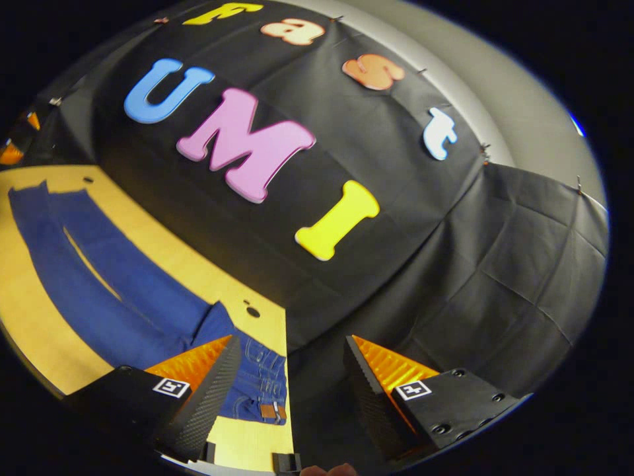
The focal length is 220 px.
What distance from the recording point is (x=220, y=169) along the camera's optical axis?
55.4cm

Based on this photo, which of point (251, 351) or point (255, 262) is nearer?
point (251, 351)

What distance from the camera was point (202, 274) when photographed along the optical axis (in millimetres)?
593

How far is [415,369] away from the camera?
8.0cm

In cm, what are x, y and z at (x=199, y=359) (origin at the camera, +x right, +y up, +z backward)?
(-6.4, -7.9, -8.6)

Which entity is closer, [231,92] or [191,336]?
[191,336]

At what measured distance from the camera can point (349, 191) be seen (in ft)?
2.083

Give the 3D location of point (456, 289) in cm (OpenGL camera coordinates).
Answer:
(51.7, -20.4, -63.0)

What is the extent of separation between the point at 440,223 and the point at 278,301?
29.41 inches

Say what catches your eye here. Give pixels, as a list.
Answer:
- jeans [99,277]

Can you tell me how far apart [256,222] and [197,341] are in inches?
16.65

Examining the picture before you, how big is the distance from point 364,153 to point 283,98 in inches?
12.88

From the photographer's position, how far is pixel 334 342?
0.721 metres

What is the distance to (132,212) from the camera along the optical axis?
0.534m

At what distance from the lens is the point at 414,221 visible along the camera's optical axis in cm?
73.6

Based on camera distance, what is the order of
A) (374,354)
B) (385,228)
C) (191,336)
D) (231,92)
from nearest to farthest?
(374,354), (191,336), (231,92), (385,228)

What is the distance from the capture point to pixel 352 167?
62.9 cm

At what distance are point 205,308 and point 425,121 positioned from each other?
1063 millimetres
